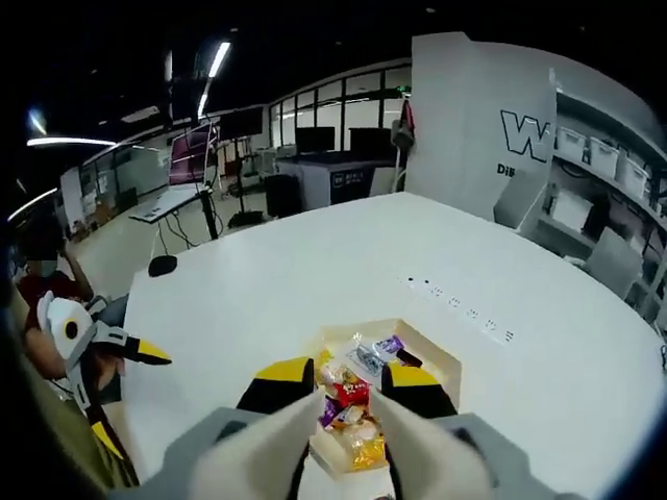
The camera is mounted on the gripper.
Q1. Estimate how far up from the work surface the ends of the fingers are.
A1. 14.9 cm

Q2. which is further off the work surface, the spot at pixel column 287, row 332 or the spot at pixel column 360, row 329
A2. the spot at pixel column 360, row 329

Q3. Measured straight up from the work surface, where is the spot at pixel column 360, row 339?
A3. 1.9 cm

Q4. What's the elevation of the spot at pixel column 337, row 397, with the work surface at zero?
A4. 2.6 cm

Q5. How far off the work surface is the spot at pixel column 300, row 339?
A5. 0.0 cm

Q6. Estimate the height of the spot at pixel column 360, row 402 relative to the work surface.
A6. 2.6 cm

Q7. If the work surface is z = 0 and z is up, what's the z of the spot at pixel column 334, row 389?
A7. 2.7 cm

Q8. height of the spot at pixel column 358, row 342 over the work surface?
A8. 1.8 cm

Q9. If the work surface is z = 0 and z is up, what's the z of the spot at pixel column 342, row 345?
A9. 1.8 cm

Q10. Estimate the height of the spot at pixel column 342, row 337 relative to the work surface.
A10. 2.2 cm

